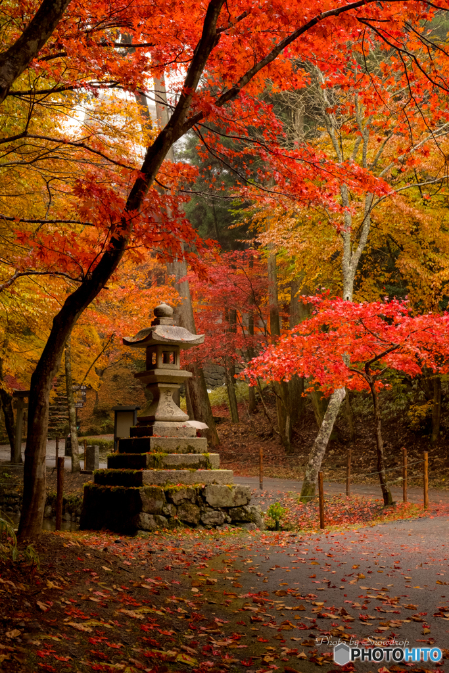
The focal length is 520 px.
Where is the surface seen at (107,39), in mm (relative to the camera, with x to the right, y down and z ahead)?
(-1861, -4732, 8328)

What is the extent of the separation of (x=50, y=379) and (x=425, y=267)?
11.4 meters

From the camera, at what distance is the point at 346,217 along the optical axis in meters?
12.1

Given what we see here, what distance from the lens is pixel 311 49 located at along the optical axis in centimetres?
693

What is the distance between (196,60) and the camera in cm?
548

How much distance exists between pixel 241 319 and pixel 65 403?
34.6ft

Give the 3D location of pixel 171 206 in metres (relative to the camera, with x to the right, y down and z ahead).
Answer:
(-0.67, -1.63, 6.56)

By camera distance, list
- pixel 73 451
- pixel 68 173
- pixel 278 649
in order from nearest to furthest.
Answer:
pixel 278 649 < pixel 68 173 < pixel 73 451

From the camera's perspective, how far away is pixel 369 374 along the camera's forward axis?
11109 millimetres

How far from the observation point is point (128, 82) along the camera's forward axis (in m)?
6.92

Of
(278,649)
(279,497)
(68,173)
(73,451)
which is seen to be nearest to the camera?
(278,649)

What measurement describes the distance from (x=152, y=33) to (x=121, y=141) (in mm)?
3562

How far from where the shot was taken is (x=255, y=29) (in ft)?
20.5

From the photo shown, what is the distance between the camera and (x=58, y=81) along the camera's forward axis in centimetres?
690

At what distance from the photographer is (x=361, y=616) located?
4254 mm

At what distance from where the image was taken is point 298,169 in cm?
700

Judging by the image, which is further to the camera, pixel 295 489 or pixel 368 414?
pixel 368 414

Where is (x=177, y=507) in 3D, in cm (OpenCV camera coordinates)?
(-77, 284, 868)

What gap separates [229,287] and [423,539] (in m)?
13.2

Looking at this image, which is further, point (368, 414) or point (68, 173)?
point (368, 414)

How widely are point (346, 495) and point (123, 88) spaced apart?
10.2 m

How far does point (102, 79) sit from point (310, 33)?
10.0 feet

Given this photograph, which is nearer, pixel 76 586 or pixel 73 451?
pixel 76 586
